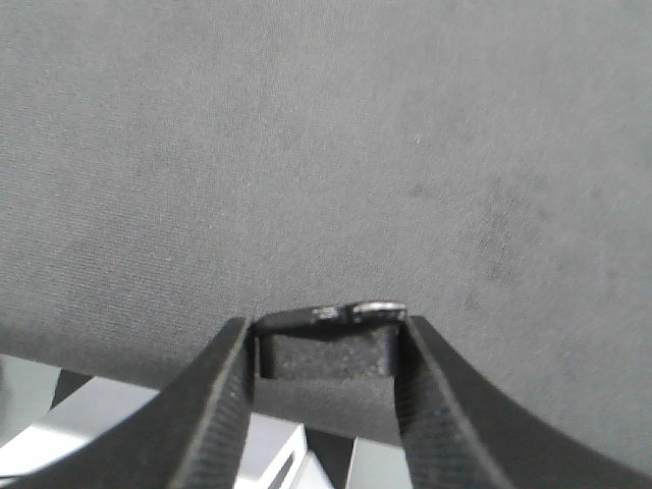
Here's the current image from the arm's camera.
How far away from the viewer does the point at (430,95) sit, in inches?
14.3 in
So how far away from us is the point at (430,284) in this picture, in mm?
334 mm
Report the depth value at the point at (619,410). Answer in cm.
31.4 cm
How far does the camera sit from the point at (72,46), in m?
0.391 m
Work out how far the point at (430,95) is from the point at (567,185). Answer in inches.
4.5 in
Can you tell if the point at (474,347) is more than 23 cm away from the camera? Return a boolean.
true
